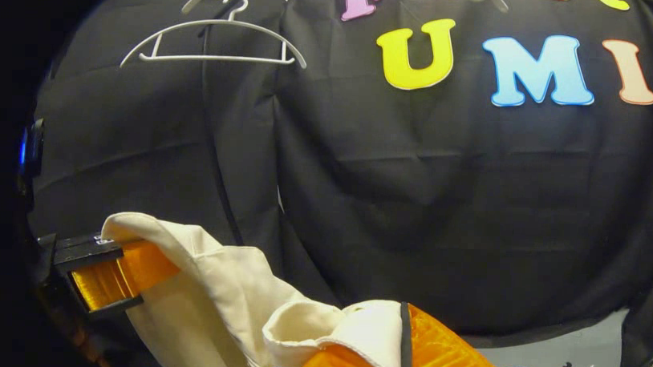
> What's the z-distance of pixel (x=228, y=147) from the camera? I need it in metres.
0.907 m from the camera.
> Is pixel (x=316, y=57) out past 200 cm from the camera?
no
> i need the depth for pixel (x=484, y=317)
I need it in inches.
I'd say 26.3 in.
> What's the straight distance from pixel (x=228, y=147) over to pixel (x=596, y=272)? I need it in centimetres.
It's about 140.2 cm.
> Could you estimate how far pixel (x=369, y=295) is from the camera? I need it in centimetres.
91.6 cm, roughly.
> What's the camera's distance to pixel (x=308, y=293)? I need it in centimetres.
About 102.9 cm.
